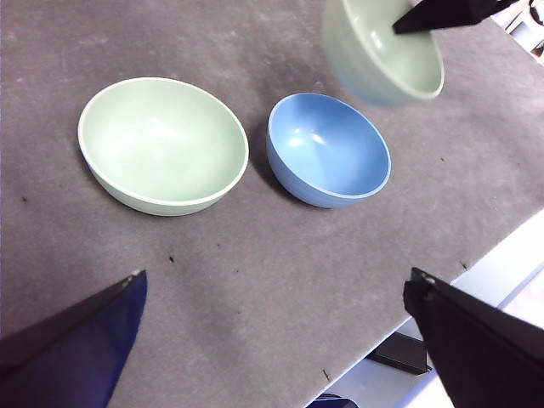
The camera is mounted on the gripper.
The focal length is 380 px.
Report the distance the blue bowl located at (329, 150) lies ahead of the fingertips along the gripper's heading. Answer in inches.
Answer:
Close to 13.0 inches.
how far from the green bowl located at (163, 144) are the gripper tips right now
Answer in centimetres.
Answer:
About 28.2 centimetres.
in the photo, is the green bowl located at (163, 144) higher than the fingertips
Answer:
Yes.
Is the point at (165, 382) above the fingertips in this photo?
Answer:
No.
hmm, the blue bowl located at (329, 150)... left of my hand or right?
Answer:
The answer is right.
